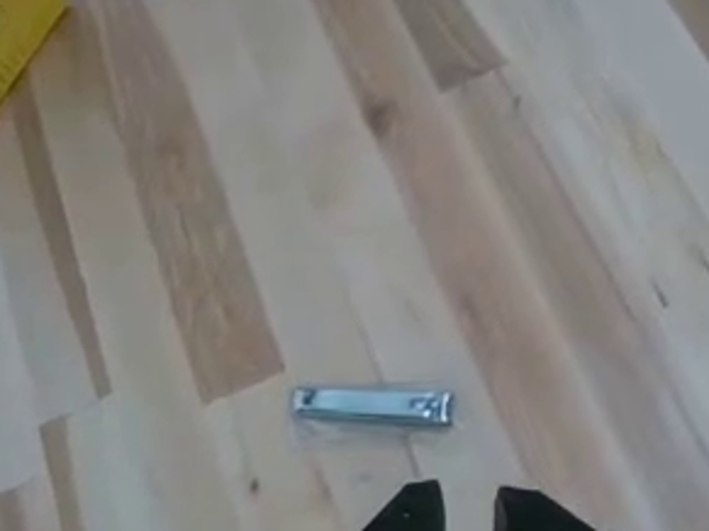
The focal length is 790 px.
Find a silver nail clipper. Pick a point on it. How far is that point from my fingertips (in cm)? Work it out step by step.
Where the fingertips would meet: pixel (470, 511), depth ≈ 10.9 cm
Silver nail clipper: pixel (400, 407), depth ≈ 36.9 cm
Forward = object depth - fingertip depth = 36.9 - 10.9 = 26.0 cm
Right of the fingertips ≈ -0.7 cm
Down from the fingertips ≈ -0.4 cm
Distance = sqrt(forward^2 + right^2 + down^2) = sqrt(26.0^2 + (-0.7)^2 + (-0.4)^2) = 26.0 cm
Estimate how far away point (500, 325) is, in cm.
38.4
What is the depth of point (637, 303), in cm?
37.6
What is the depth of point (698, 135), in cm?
39.7
